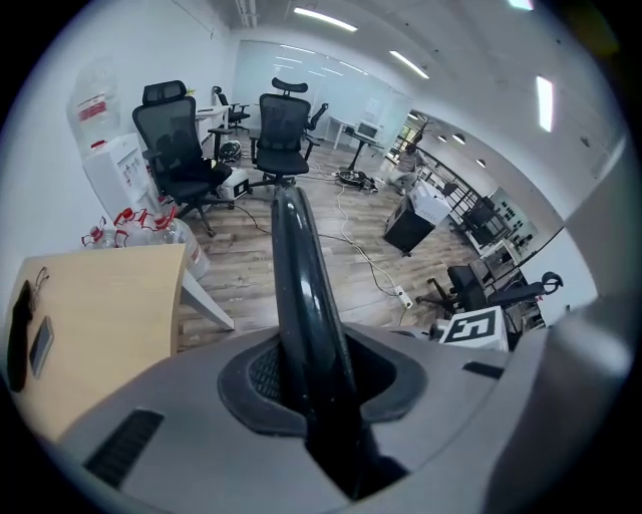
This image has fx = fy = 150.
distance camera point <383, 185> 2.95 meters
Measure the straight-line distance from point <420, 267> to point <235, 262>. 2.02 meters
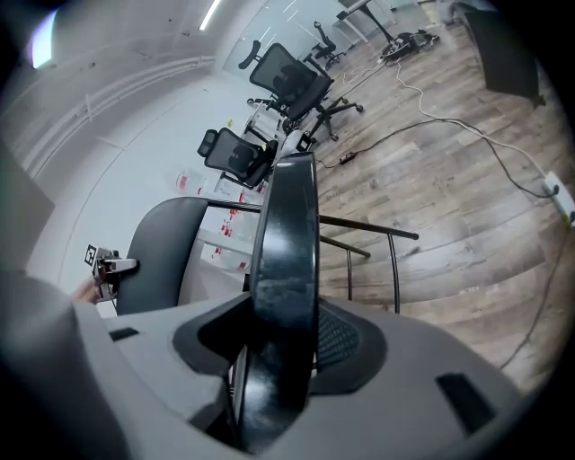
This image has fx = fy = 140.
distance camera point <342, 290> 0.65 meters
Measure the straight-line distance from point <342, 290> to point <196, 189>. 1.65 meters
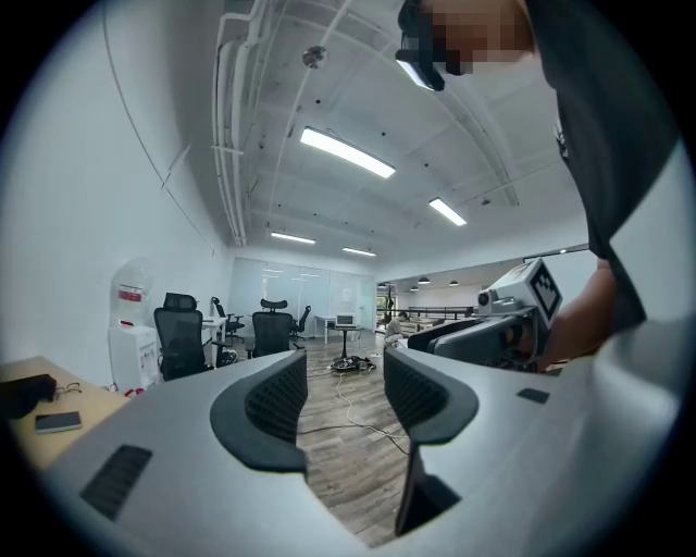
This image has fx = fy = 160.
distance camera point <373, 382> 2.22 meters
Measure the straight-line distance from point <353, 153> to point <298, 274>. 4.45 meters
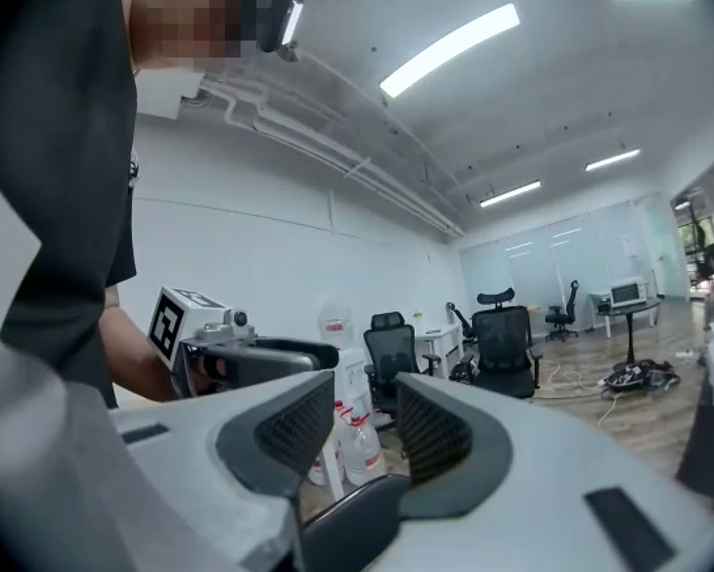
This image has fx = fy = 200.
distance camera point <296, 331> 1.72 meters
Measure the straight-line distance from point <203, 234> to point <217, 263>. 0.26 meters
